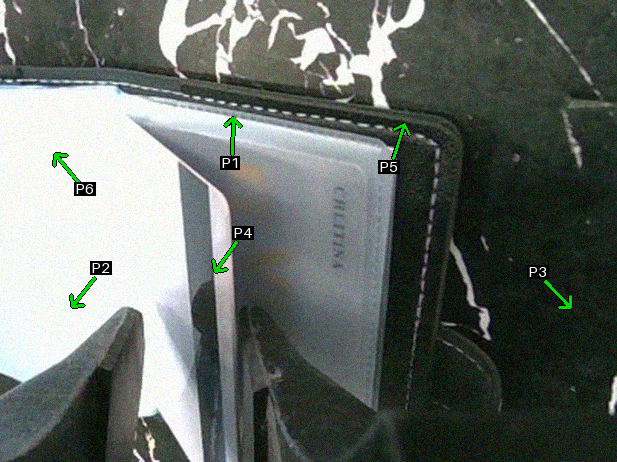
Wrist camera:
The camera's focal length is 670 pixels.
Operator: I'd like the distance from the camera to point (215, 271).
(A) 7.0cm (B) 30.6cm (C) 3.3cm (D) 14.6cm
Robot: D
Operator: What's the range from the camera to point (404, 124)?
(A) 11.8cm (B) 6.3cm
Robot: A
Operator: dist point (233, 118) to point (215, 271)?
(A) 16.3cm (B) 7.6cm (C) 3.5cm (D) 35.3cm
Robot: C
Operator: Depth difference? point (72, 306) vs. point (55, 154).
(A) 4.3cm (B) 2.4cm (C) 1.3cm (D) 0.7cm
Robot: B
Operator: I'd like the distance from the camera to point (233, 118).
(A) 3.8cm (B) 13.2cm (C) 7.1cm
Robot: B
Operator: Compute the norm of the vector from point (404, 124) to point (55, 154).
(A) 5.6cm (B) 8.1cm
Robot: B
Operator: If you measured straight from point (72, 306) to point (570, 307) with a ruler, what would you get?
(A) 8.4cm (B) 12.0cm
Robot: B
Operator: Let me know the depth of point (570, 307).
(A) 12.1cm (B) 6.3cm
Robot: A
